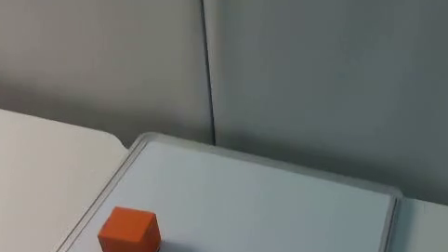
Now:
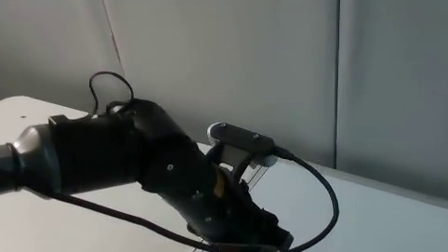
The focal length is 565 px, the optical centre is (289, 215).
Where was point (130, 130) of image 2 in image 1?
moved
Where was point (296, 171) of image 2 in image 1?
[174, 149]
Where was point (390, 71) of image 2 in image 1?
[260, 43]
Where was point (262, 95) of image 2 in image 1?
[131, 70]
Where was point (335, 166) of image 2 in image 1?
[214, 143]
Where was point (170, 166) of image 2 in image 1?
moved
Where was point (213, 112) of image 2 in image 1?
[79, 90]
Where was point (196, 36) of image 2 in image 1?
[52, 8]
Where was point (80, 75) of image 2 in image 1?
out of view
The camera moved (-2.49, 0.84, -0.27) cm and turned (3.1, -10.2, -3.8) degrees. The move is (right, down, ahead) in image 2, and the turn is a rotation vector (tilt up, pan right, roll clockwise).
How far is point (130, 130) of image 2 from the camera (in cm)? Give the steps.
In image 1: it moved, so can't triangulate
Depth by eye ≈ 43.9 cm
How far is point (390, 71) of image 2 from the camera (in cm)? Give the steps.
In image 1: (260, 43)
Lens distortion: small
Without the rotation = (260, 43) rotated by (-3.1, 10.2, 3.8) degrees = (371, 76)
Disparity in x = 371 − 390 = -19 px
Pixels from centre = 371 − 289 = 82 px
Depth = (focal length × move right − pixels from centre × move ahead) / disparity = (565 × (-2.49) − 82 × (-0.27)) / (-19) = (-1406.85 − (-22.14)) / (-19) = -1384.71 / (-19) = 72.9 cm
